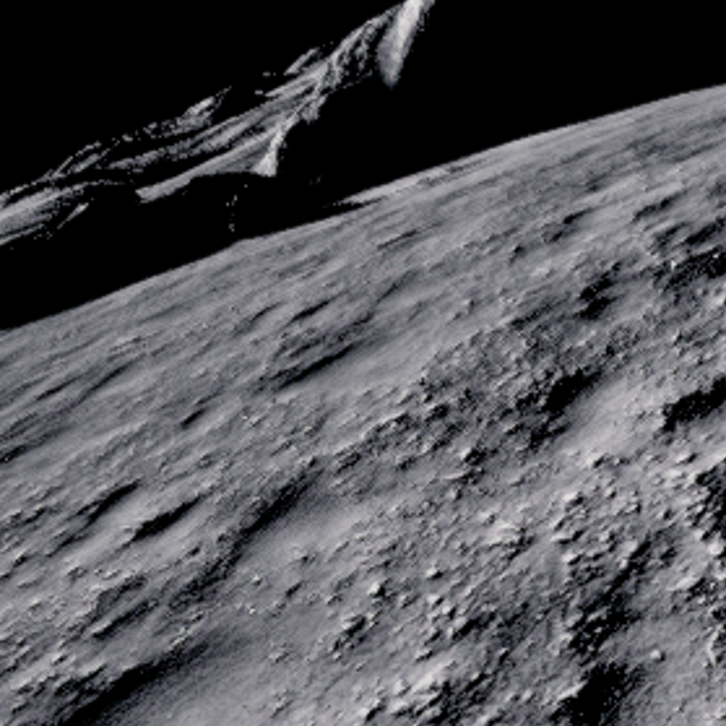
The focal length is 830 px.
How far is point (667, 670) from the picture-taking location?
3438 mm

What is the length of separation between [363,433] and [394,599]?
216cm

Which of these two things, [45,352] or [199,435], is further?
[45,352]

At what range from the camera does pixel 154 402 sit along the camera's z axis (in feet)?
31.1

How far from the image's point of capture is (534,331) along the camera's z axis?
23.1ft

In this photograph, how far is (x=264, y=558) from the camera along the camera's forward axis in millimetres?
5520

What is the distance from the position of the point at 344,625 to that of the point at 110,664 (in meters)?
1.63

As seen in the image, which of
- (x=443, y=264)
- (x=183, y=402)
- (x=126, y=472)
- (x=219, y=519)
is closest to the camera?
(x=219, y=519)

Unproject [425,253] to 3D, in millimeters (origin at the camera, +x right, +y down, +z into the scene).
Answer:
(785, -1375, 10484)

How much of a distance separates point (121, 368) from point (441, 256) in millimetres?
4629

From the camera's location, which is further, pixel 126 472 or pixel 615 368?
pixel 126 472

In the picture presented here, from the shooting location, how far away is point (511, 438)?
5.63 metres

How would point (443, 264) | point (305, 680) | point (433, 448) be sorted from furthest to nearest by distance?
point (443, 264) → point (433, 448) → point (305, 680)

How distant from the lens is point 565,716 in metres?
3.44

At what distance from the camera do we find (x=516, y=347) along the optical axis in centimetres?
689

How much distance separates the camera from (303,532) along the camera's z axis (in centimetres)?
561

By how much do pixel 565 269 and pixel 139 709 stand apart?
547 cm

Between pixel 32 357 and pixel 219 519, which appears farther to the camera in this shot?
pixel 32 357

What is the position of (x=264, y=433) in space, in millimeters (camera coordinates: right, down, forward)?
(-882, 627, 7417)

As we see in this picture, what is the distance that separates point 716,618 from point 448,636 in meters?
1.26

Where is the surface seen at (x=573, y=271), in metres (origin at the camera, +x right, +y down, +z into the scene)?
(2.00, -0.86, 7.91)

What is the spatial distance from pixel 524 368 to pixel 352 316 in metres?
3.24

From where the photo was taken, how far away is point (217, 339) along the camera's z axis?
10.7 meters
